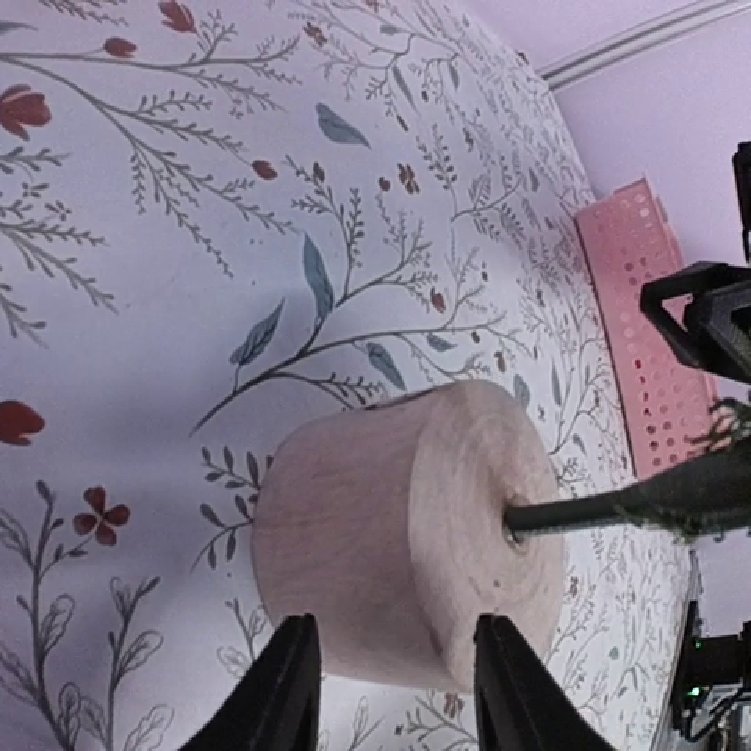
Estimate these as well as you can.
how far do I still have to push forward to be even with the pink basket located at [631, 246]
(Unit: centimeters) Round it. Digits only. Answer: 39
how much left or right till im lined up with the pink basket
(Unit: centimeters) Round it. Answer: 21 right
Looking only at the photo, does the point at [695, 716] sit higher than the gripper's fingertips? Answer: no
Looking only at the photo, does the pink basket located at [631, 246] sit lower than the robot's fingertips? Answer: no
